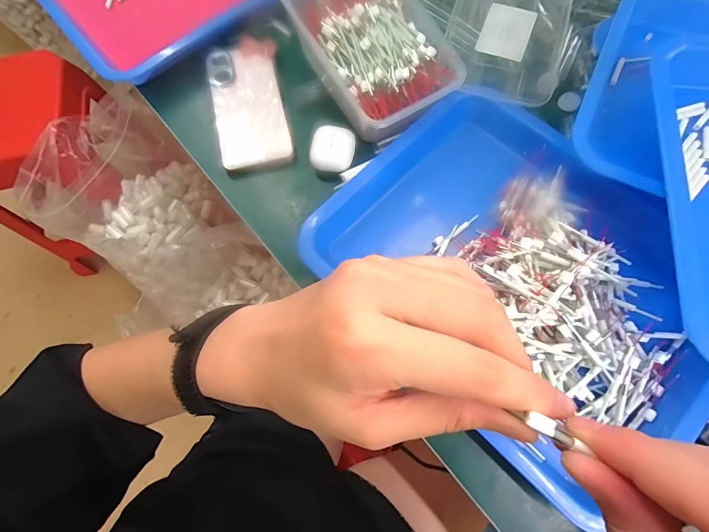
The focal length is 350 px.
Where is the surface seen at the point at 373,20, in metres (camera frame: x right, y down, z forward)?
(0.018, -0.236, 0.335)

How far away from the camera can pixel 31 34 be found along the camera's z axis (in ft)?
4.381

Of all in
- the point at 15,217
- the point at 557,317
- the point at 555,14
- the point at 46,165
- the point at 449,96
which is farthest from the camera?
the point at 15,217

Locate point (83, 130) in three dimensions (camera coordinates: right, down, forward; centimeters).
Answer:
(-62.2, -31.1, 80.2)

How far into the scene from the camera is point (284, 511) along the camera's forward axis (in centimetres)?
31.4

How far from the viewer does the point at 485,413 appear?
4.73 inches

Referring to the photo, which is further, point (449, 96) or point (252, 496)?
point (449, 96)

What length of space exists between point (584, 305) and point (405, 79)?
254 mm

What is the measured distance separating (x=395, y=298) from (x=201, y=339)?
0.366 feet

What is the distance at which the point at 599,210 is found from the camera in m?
0.333

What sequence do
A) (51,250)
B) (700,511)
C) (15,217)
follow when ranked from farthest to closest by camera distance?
1. (51,250)
2. (15,217)
3. (700,511)

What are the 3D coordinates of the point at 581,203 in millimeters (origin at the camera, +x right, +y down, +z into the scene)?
(221, -61, 340)

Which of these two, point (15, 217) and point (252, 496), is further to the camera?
point (15, 217)

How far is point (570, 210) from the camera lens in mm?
320

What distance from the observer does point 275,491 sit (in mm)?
332

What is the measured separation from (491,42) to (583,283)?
0.900 ft

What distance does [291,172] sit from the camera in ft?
1.226

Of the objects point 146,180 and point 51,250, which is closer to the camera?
point 146,180

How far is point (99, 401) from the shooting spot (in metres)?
0.214

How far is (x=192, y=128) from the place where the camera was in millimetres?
409

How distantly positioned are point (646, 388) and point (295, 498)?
1.062 ft

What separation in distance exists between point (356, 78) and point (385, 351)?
0.300 metres

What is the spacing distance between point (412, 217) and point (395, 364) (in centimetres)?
27.1
